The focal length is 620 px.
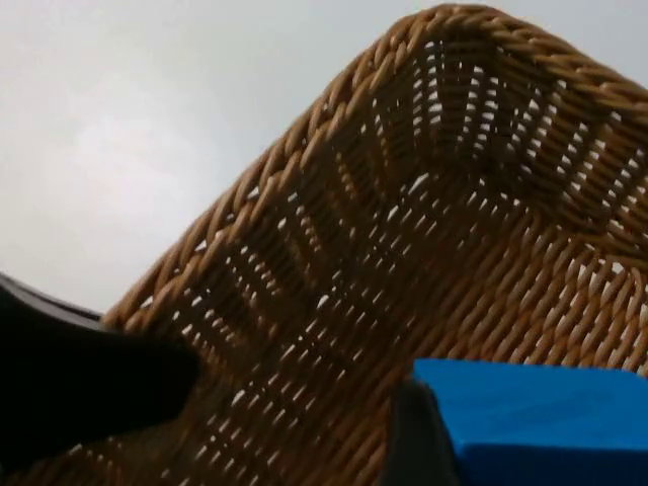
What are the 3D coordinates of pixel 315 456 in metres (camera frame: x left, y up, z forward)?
(0.003, -0.081, 0.255)

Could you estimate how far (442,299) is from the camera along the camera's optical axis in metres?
0.280

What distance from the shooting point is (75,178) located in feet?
1.374

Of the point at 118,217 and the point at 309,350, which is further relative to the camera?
the point at 118,217

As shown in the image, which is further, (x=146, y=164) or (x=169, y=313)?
(x=146, y=164)

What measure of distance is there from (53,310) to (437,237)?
0.186m

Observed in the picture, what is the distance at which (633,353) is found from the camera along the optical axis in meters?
0.260

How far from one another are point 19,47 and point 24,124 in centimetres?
8.1

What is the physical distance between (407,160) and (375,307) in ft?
0.230

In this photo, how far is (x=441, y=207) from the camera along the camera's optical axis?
0.300m

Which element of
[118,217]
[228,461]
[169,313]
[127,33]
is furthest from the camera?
[127,33]

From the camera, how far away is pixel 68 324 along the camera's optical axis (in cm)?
14.9

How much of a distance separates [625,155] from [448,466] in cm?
19.9

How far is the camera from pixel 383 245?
29.2 centimetres

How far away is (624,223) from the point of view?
0.265 metres

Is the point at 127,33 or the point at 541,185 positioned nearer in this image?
the point at 541,185

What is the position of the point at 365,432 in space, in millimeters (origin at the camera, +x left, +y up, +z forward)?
(-18, -72, 258)

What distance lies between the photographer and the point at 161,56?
0.463 metres

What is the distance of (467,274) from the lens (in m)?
0.284

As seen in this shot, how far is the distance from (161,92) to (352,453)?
0.998 ft

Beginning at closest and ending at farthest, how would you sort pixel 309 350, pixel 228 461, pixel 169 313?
pixel 169 313 < pixel 228 461 < pixel 309 350

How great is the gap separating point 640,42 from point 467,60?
231mm

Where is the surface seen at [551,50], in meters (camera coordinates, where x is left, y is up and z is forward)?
(-0.087, 0.080, 0.236)
